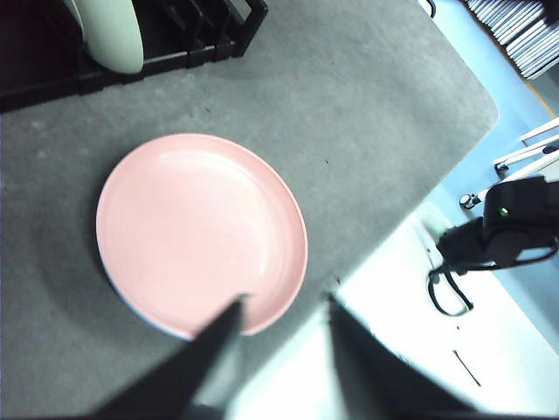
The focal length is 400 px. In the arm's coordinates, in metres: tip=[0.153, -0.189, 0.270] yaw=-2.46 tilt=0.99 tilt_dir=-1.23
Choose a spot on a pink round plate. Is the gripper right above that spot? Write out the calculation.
Pink round plate: at (202, 231)
Going straight down, the gripper lands at: (146, 397)
Offset right in the picture ≈ 0.025 m
Offset up in the picture ≈ 0.147 m
Picture right, in the arm's axes = (cos(yaw), sin(yaw)) = (cos(-2.46), sin(-2.46)) = (-0.777, -0.630)
Picture up, in the arm's axes = (-sin(yaw), cos(yaw)) = (0.630, -0.777)
Move = offset right × picture right + offset up × picture up = 0.025 × (-0.777, -0.630) + 0.147 × (0.630, -0.777) = (0.073, -0.130) m
New position = tip + move = (0.153, -0.189) + (0.073, -0.130) = (0.226, -0.319) m
Length of the move = √(0.073² + (-0.130)²) = 0.149 m
Lined up (within 0.02 m)? 0.149 ≥ 0.02, so no
